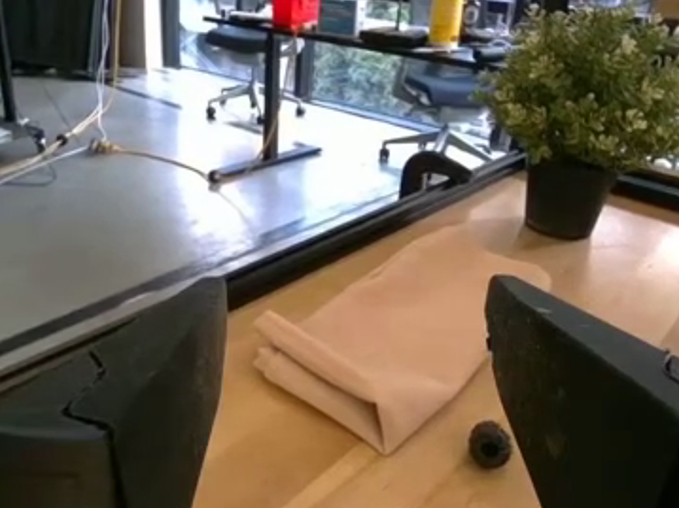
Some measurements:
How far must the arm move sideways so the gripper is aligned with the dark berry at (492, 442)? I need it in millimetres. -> Right by 88 millimetres.
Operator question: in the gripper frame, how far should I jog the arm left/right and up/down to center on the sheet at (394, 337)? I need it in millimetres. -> Right by 49 millimetres, down by 171 millimetres.
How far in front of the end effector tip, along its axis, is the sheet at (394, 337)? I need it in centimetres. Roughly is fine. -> About 26 centimetres.
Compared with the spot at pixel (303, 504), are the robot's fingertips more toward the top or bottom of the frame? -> Top.
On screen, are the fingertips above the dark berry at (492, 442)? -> Yes.
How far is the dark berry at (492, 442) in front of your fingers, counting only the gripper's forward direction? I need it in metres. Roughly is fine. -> About 0.16 metres.
